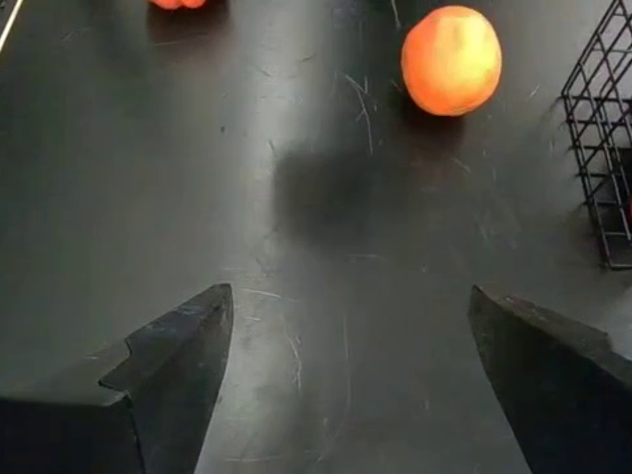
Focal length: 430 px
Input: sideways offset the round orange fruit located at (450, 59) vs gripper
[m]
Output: Right by 0.076 metres.
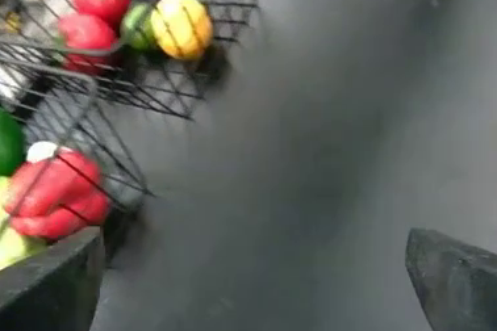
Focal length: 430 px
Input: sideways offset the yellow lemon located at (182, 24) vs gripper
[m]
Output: Left by 0.048 metres.
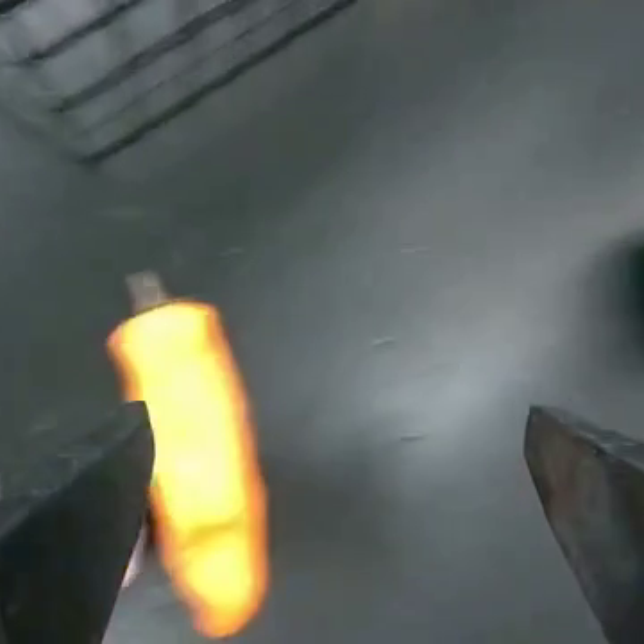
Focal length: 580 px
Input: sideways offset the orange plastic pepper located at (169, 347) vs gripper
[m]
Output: Left by 0.055 metres.
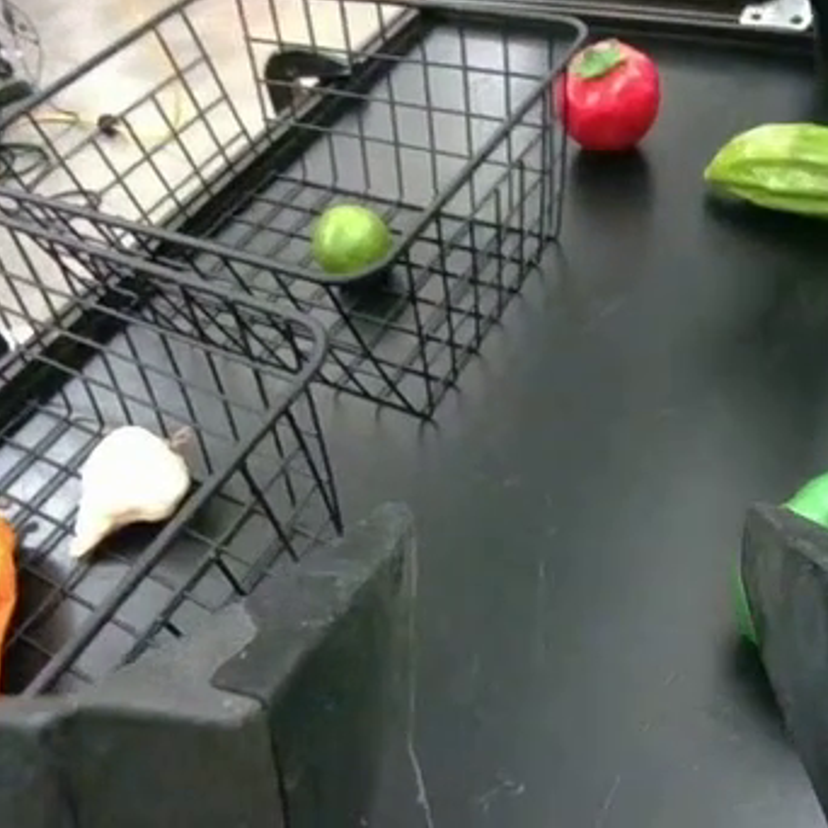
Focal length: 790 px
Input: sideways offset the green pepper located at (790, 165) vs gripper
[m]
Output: Right by 0.148 metres.
